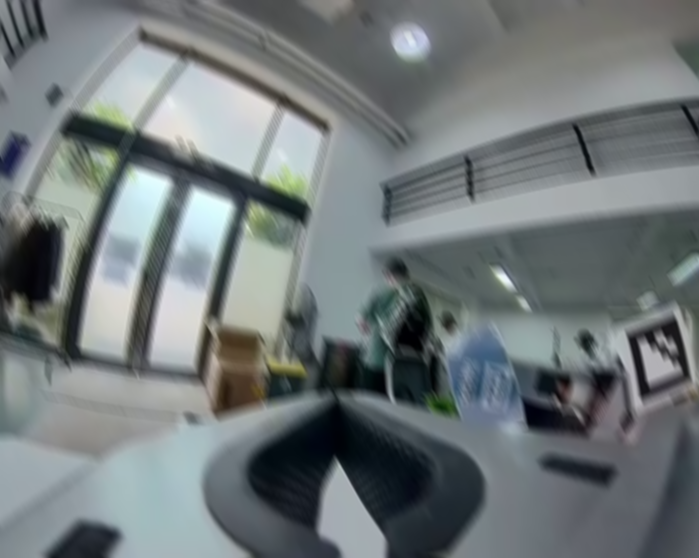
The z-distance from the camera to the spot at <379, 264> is 12.6 ft.
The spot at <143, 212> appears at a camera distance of 6.5 ft.
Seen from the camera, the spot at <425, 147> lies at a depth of 11.8 ft.
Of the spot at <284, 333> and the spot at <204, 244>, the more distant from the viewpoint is the spot at <284, 333>.
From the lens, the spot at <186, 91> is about 7.1 ft away.
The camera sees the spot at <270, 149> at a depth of 9.9 ft.
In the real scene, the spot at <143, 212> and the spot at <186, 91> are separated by 6.0 ft, point to point.
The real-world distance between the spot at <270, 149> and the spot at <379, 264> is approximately 8.1 ft.
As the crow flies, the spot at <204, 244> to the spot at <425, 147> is 12.2 ft.
